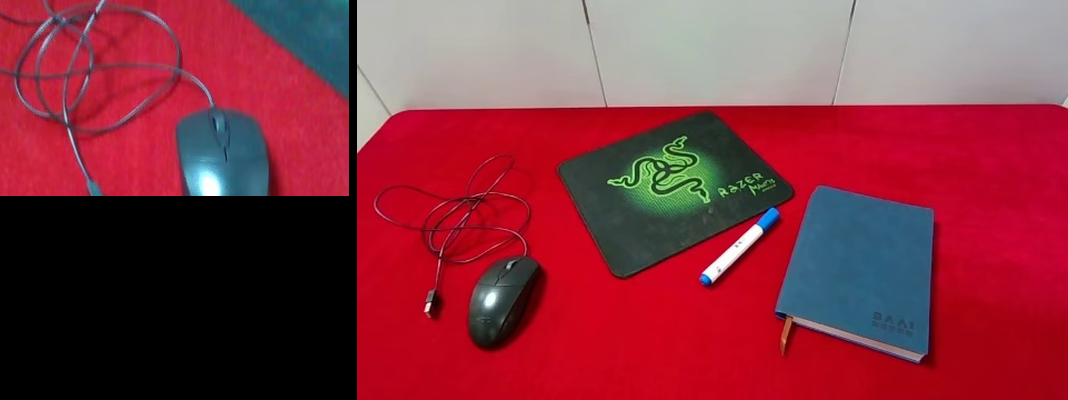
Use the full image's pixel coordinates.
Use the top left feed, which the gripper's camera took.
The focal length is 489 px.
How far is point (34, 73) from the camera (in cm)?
44.9
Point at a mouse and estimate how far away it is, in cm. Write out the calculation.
Pixel: (224, 187)
Edge pixels: (184, 192), (270, 183)
Apparent span = sqrt((270 - 184)^2 + (192 - 183)^2) = 86 px
Actual span: about 6.1 cm
Depth = focal length * actual span / apparent span = 489 * 6.1 / 86 = 34.7 cm
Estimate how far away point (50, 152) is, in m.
0.408
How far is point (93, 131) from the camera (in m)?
0.412
